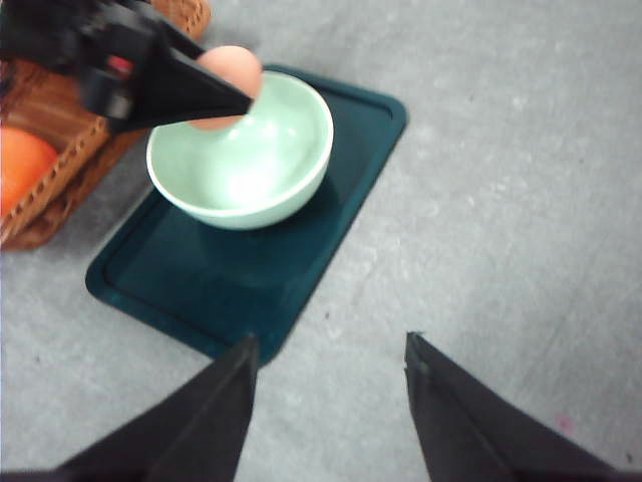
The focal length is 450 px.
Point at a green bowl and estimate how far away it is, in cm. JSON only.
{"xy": [246, 175], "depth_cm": 37.4}
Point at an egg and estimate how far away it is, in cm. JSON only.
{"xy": [235, 64], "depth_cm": 27.4}
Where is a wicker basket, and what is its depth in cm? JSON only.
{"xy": [43, 105], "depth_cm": 43.4}
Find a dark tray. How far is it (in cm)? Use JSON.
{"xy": [208, 285], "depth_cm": 33.4}
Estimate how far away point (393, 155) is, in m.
0.38
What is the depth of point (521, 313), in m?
0.31
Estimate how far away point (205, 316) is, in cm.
32.2
